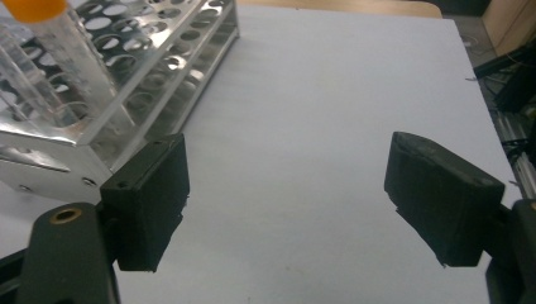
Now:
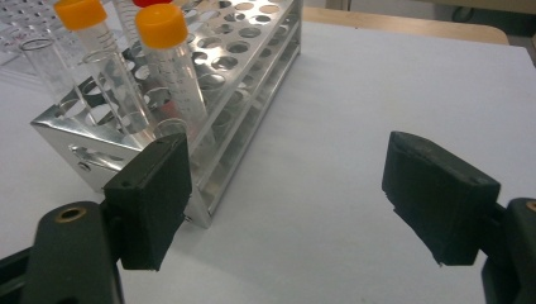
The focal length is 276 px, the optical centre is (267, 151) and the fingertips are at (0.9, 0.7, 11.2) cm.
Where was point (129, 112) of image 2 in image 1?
[27, 98]
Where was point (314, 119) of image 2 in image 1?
[249, 100]
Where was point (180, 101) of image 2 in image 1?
[77, 83]
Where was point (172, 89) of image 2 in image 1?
[66, 70]
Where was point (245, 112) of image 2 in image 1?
[169, 94]
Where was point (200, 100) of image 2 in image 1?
[104, 81]
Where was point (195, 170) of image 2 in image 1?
[111, 155]
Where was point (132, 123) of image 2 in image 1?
[29, 109]
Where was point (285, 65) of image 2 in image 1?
[220, 48]
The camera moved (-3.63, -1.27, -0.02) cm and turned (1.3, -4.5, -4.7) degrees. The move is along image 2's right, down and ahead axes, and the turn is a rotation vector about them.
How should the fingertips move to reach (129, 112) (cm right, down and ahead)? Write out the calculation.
In image 1: (27, 98)
Lens distortion: small
With the camera's turn undone = (27, 98) rotated by (-1.3, 4.5, 4.7) degrees = (68, 90)
Disparity in x = 68 − 129 = -61 px
Pixels from centre = 68 − 267 = -199 px
Depth = (focal length × move right − pixels from centre × move ahead) ÷ disparity = (276 × (-3.63) − (-199) × (-0.02)) ÷ (-61) = (-1001.88 − 3.98) ÷ (-61) = -1005.86 ÷ (-61) = 16.5 cm
Right of the camera = (x − centre x) × depth ÷ focal length = (129 − 267) × 16.5 ÷ 276 = -8.2 cm
Down from the camera = (y − centre y) × depth ÷ focal length = (112 − 151) × 16.5 ÷ 276 = -2.3 cm
Offset = (right, down, depth) − fingertips = (-8.2, -2.3, 16.5) − (0.9, 0.7, 11.2) = (-9.1, -3.0, 5.3) cm
Is that point where the fingertips would close? no
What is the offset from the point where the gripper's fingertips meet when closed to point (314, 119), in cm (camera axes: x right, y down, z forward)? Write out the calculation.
In image 1: (249, 100)
Lens distortion: small
With the camera's turn undone = (249, 100) rotated by (-1.3, 4.5, 4.7) degrees = (275, 106)
Disparity in x = 275 − 314 = -39 px
Pixels from centre = 275 − 267 = 8 px
Depth = (focal length × move right − pixels from centre × move ahead) ÷ disparity = (276 × (-3.63) − 8 × (-0.02)) ÷ (-39) = (-1001.88 − (-0.16)) ÷ (-39) = -1001.72 ÷ (-39) = 25.7 cm
Right of the camera = (x − centre x) × depth ÷ focal length = (314 − 267) × 25.7 ÷ 276 = 4.4 cm
Down from the camera = (y − centre y) × depth ÷ focal length = (119 − 151) × 25.7 ÷ 276 = -3.0 cm
Offset = (right, down, depth) − fingertips = (4.4, -3.0, 25.7) − (0.9, 0.7, 11.2) = (3.5, -3.7, 14.5) cm
Is that point where the fingertips would close? no
